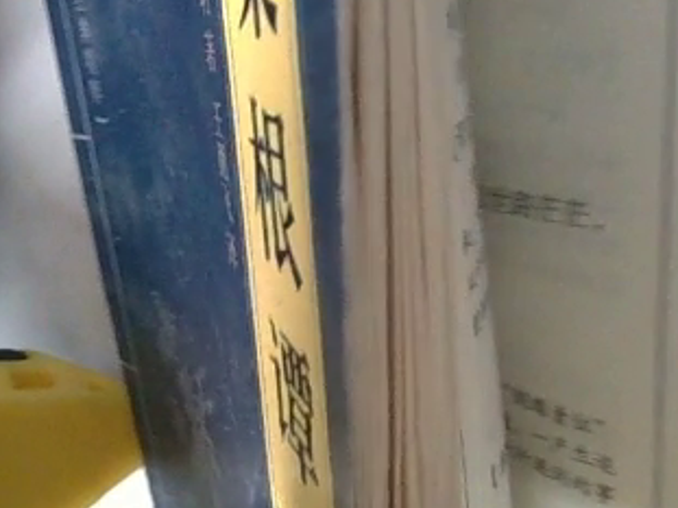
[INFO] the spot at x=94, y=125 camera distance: 6 inches.
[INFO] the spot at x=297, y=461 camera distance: 3 inches.
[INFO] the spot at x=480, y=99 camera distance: 4 inches.
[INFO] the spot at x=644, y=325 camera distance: 4 inches.
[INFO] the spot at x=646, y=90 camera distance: 4 inches.
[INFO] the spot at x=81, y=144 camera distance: 6 inches.
